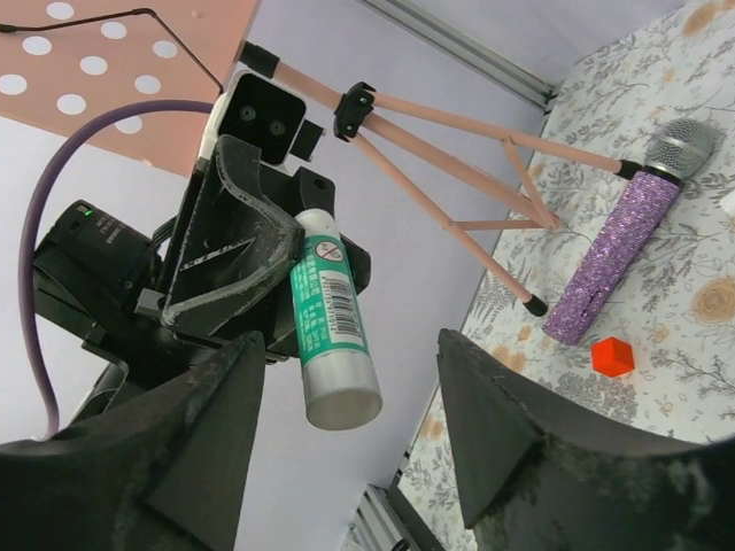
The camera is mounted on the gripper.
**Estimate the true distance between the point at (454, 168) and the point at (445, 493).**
15.7 in

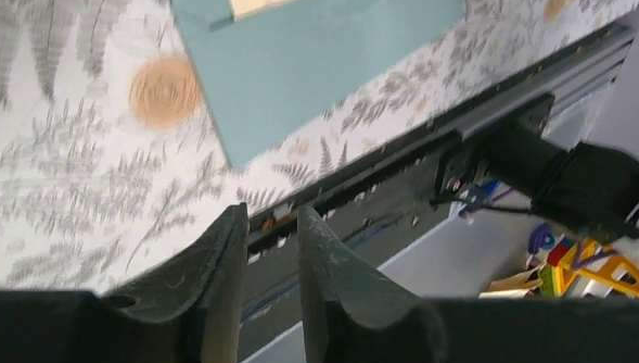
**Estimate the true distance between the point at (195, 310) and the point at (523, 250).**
35.5 in

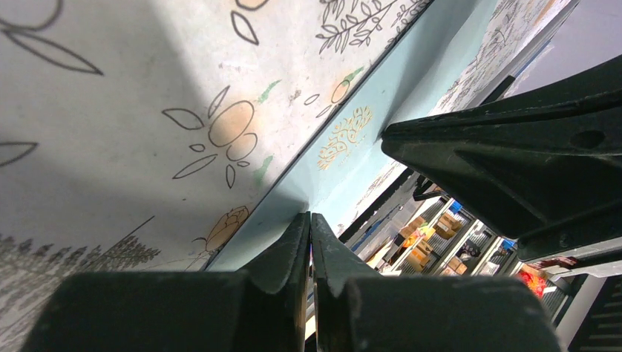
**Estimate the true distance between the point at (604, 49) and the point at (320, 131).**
25.9 in

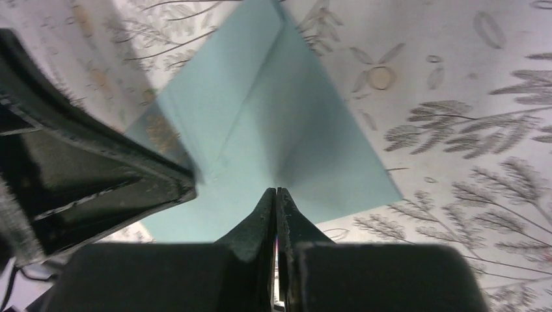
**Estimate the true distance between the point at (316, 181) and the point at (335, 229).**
1.3 in

